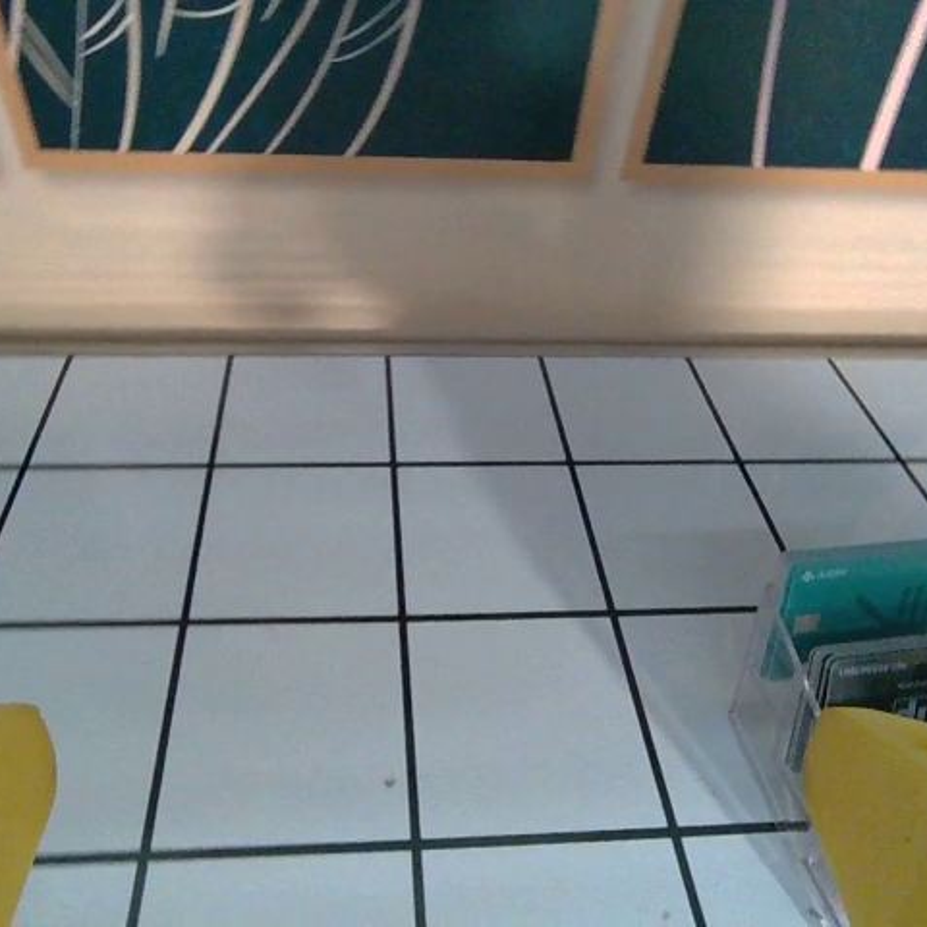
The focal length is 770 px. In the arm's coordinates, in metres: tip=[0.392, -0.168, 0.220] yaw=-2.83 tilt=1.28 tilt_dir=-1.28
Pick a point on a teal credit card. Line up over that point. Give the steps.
Teal credit card: at (910, 588)
Where the gripper would land: below the picture
Error right in the picture ≈ 0.201 m
Error up in the picture ≈ 0.140 m
Picture right, in the arm's axes = (cos(yaw), sin(yaw)) = (cos(-2.83), sin(-2.83)) = (-0.952, -0.307)
Picture up, in the arm's axes = (-sin(yaw), cos(yaw)) = (0.307, -0.952)
Move = error right * picture right + error up * picture up = 0.201 * (-0.952, -0.307) + 0.140 * (0.307, -0.952) = (-0.148, -0.195) m
New position = tip + move = (0.392, -0.168) + (-0.148, -0.195) = (0.244, -0.363) m
Distance to move = sqrt((-0.148)^2 + (-0.195)^2) = 0.245 m
Lined up before the move (within 0.02 m)? 0.245 >= 0.02, so no
